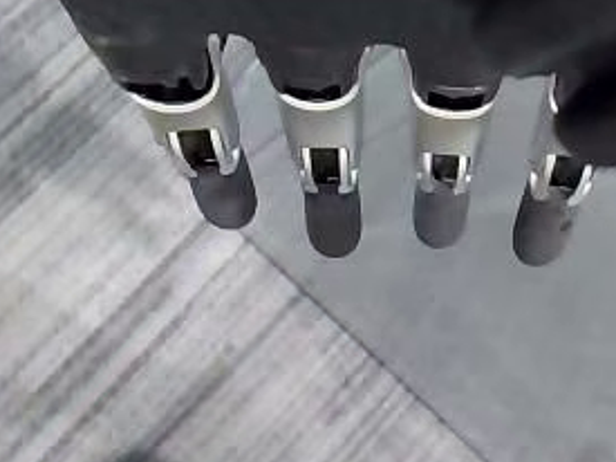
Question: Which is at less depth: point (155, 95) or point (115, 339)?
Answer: Point (155, 95).

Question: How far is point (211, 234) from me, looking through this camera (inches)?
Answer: Approx. 25.9 inches.

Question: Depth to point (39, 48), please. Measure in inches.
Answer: Approx. 26.1 inches.

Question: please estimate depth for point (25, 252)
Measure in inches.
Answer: Approx. 25.3 inches.

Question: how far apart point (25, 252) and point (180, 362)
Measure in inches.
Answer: Approx. 5.9 inches.

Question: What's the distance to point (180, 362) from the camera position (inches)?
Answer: Approx. 25.2 inches.

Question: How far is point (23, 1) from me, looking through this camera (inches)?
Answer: Approx. 26.3 inches.

